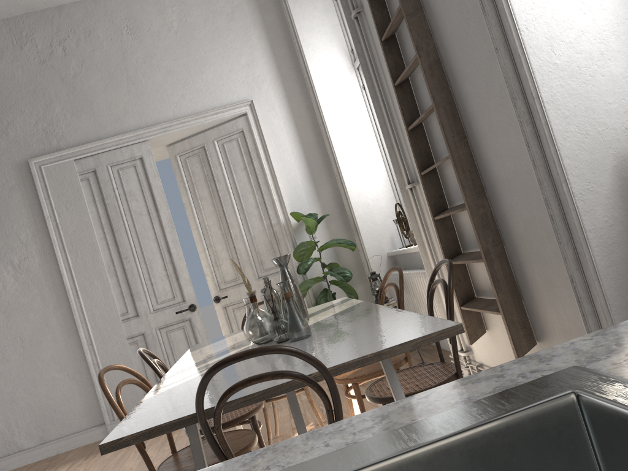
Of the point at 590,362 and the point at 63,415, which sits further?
the point at 63,415

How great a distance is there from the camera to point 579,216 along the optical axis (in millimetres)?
1897

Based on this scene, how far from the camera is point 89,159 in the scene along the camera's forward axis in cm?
567

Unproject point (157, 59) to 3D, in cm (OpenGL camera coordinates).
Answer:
(-167, 193, -580)

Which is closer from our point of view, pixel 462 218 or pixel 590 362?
pixel 590 362

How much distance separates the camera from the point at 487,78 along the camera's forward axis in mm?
2223

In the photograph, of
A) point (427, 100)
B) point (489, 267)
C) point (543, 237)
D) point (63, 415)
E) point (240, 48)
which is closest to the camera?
point (543, 237)

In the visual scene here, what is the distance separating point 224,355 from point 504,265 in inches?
54.4

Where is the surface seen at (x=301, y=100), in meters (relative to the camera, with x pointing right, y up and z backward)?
(-0.14, 1.53, -5.93)

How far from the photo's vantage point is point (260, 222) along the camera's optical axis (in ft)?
19.4

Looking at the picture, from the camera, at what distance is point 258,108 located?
5.87 metres

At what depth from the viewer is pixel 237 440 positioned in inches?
92.4

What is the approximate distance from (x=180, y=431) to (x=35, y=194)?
2.84 metres

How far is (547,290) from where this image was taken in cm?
226

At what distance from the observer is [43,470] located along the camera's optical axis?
4900 millimetres

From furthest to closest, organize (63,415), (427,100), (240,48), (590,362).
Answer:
(240,48) → (63,415) → (427,100) → (590,362)

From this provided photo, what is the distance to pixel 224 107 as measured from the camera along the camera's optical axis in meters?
5.78

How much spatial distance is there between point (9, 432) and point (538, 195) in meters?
5.49

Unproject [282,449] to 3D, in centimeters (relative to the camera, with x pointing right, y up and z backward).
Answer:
(-3, -18, -46)

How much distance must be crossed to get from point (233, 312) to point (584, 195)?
464cm

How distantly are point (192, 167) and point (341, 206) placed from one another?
5.71 ft

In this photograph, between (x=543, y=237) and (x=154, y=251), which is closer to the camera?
(x=543, y=237)

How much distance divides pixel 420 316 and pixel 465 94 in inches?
42.3
